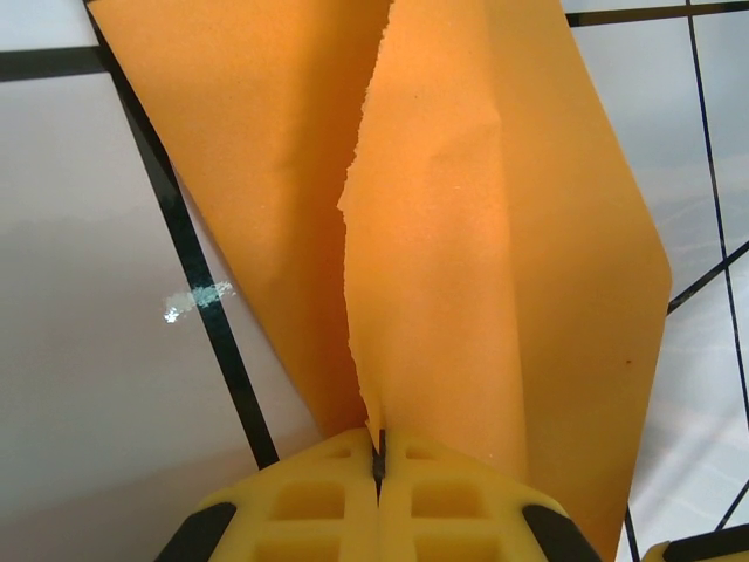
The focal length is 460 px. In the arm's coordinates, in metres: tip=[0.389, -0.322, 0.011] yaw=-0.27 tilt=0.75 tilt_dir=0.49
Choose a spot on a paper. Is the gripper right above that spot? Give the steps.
Paper: at (468, 234)
Going straight down, the gripper lands at: (371, 448)
Error right in the picture ~ 0.023 m
Error up in the picture ~ 0.046 m
Picture right, in the arm's axes = (cos(yaw), sin(yaw)) = (cos(-0.27), sin(-0.27)) = (0.964, -0.267)
Picture up, in the arm's axes = (-sin(yaw), cos(yaw)) = (0.267, 0.964)
Move = error right * picture right + error up * picture up = 0.023 * (0.964, -0.267) + 0.046 * (0.267, 0.964) = (0.034, 0.038) m
Target = tip + move = (0.389, -0.322) + (0.034, 0.038) = (0.423, -0.284) m
Length of the move = sqrt(0.034**2 + 0.038**2) = 0.051 m
Lined up (within 0.02 m)? 0.051 >= 0.02, so no
